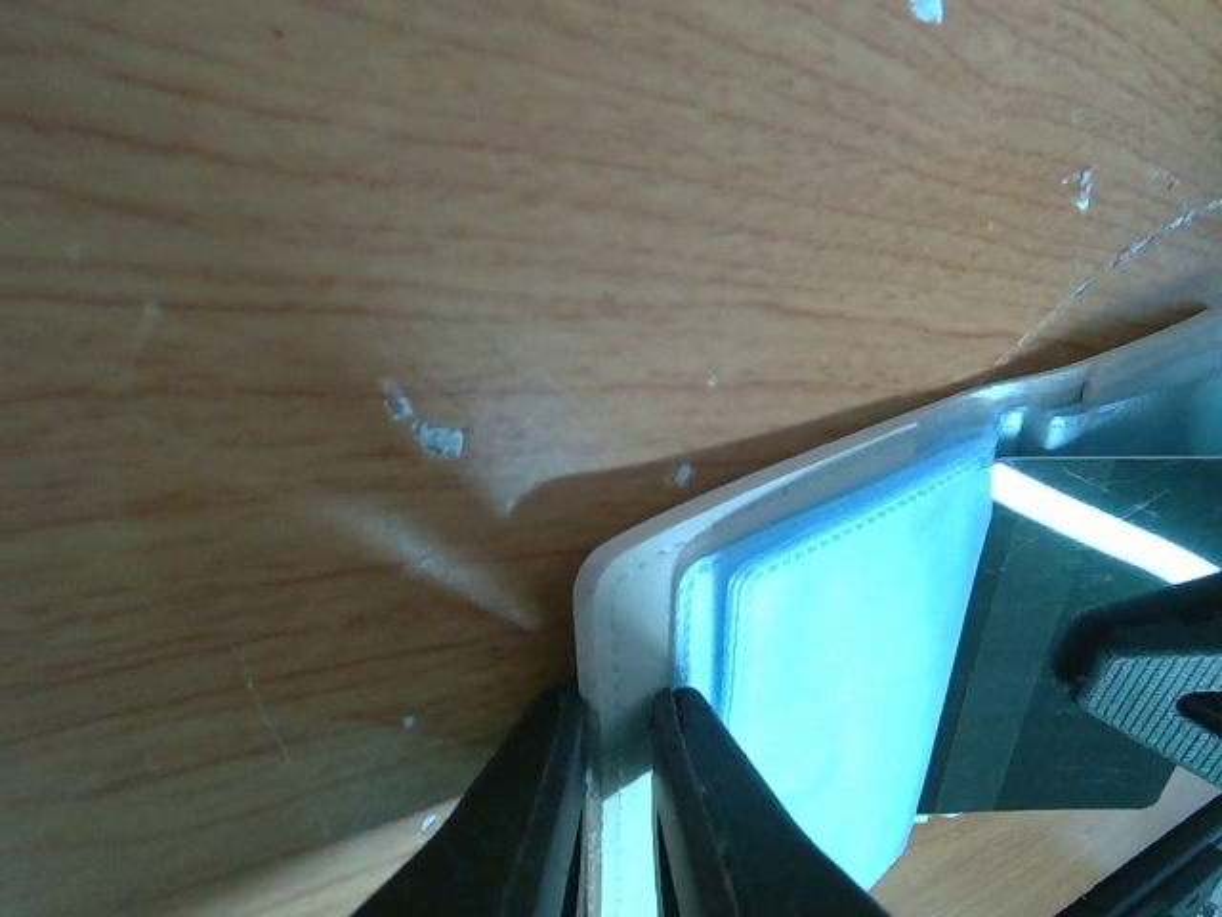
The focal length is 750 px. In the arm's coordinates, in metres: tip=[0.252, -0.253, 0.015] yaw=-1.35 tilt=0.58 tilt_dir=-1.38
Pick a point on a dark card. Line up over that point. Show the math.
Dark card: at (1041, 652)
Spot straight below the gripper: (615, 734)
Offset right in the picture ≈ 0.086 m
Offset up in the picture ≈ -0.019 m, ignoring height (the point only appears above the landing spot because of the viewpoint)
Picture right, in the arm's axes = (cos(yaw), sin(yaw)) = (cos(-1.35), sin(-1.35)) = (0.219, -0.976)
Picture up, in the arm's axes = (-sin(yaw), cos(yaw)) = (0.976, 0.219)
Move = offset right × picture right + offset up × picture up = 0.086 × (0.219, -0.976) + (-0.019) × (0.976, 0.219) = (0.000, -0.088) m
Target = tip + move = (0.252, -0.253) + (0.000, -0.088) = (0.252, -0.341) m
Distance to move = √(0.000² + (-0.088)²) = 0.088 m
Already lined up (within 0.02 m)? 0.088 ≥ 0.02, so no
